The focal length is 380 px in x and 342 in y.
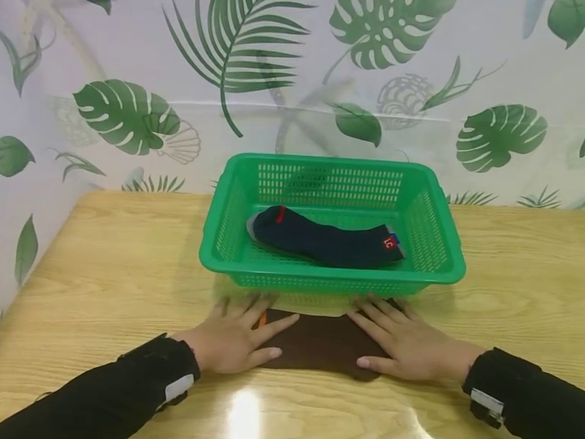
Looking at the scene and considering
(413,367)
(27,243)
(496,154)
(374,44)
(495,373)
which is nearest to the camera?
(495,373)

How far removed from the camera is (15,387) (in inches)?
18.34

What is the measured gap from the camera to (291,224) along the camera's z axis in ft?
2.07

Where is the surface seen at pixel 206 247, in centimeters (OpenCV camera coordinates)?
(-11.1, 4.0, 49.7)

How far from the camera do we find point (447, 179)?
679mm

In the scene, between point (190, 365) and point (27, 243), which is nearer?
point (190, 365)

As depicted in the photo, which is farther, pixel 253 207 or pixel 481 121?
pixel 253 207

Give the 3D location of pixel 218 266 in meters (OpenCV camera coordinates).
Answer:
(-0.096, 0.068, 0.502)

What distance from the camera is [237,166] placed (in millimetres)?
626

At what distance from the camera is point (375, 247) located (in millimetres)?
607

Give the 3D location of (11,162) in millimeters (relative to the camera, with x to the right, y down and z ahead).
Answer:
(-360, -81, 509)

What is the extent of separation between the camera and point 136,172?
27.18 inches

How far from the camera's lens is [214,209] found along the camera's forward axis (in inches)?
21.59

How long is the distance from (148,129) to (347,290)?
41.7 cm

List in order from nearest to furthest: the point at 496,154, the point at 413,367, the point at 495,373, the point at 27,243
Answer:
the point at 495,373 → the point at 413,367 → the point at 27,243 → the point at 496,154

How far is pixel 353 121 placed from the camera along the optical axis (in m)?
0.58

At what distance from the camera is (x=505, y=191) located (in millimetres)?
694

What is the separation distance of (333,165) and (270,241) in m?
0.18

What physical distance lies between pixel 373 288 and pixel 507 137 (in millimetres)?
355

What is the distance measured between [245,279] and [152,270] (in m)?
0.15

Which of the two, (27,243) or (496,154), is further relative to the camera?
(496,154)

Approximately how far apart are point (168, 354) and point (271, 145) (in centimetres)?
39.7

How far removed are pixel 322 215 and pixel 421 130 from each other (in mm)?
231
